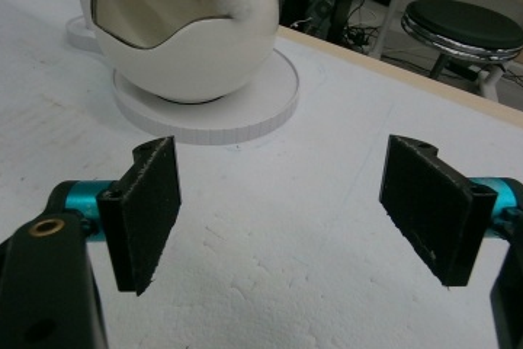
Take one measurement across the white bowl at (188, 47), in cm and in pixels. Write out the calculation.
Physical size ≈ 11.5 cm
Edge pixels: (103, 51), (270, 51)
Apparent size = 270 - 103 = 167 px
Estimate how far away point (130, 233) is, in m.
0.076
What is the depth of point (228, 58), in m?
0.205
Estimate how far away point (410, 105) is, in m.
0.308
